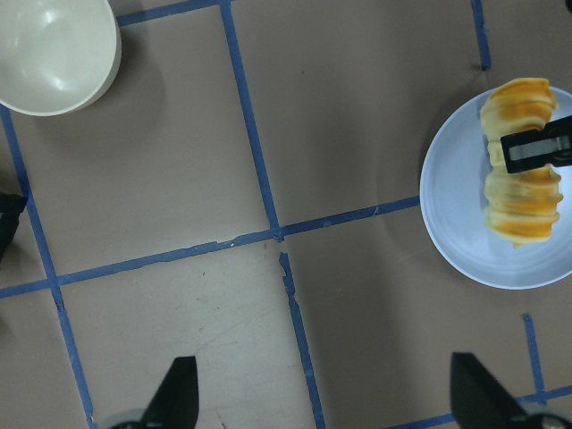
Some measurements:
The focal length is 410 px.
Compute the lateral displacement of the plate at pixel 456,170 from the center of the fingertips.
right: 16.1 centimeters
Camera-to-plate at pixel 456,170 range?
42.8 centimeters
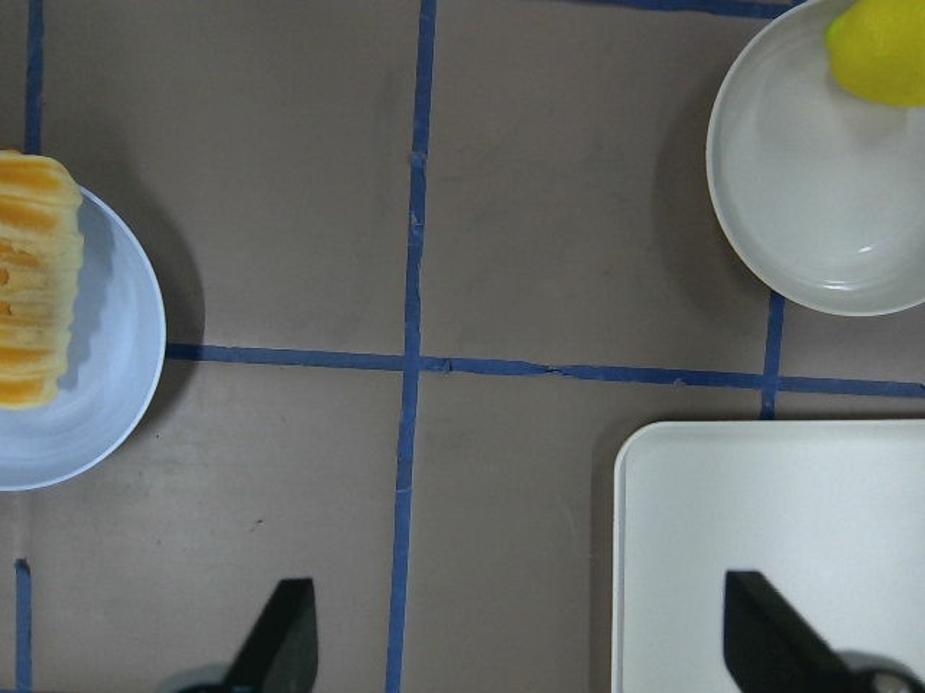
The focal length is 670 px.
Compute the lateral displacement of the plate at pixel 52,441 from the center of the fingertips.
left: 28.0 centimeters
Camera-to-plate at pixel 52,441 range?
43.0 centimeters
